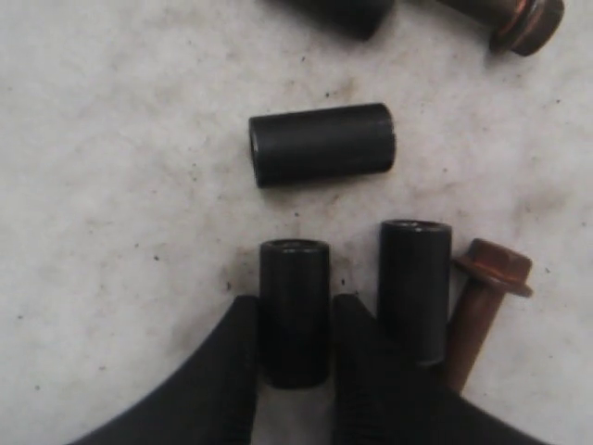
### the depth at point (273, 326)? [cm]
About 10.9 cm from the camera.

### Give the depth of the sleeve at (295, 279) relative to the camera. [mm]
Close to 107 mm.

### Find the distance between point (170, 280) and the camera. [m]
That's 0.119 m.

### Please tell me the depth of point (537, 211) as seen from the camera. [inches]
5.1 in from the camera.

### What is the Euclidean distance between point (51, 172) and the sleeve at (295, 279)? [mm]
66 mm or so.

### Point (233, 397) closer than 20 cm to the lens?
Yes

